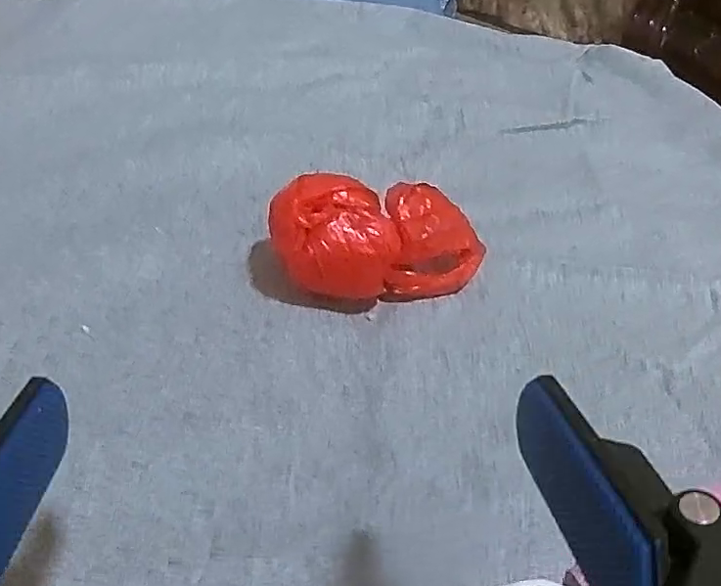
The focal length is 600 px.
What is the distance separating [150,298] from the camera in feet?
0.789

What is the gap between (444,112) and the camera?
38.9 cm

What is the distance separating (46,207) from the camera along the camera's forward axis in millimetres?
273

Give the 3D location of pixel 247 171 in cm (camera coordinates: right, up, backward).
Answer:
(-6.0, 6.5, -31.4)

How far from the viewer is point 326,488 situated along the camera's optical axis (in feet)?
0.624

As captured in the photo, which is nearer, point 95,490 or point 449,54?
point 95,490

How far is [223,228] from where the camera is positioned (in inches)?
10.98

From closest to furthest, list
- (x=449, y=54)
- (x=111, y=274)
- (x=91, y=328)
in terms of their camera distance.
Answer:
(x=91, y=328)
(x=111, y=274)
(x=449, y=54)

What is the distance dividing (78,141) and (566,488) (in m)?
0.323

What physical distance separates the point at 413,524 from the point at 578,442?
0.340 ft

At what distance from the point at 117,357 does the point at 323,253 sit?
3.50 inches

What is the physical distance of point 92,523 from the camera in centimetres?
16.6

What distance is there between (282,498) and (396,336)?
0.085 meters

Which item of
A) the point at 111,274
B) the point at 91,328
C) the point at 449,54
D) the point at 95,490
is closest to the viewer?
the point at 95,490

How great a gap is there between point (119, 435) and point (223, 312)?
2.75 inches

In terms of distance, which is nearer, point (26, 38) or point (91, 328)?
point (91, 328)

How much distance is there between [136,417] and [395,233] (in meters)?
0.123

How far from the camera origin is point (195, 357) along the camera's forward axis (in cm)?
22.2

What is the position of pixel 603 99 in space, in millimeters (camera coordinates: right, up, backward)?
(195, 147, -432)

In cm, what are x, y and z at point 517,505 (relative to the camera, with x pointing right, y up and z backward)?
(5.4, -7.3, -19.2)

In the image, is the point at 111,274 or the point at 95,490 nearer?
the point at 95,490

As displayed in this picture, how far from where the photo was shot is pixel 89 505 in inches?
6.73

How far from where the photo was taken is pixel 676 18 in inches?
45.70
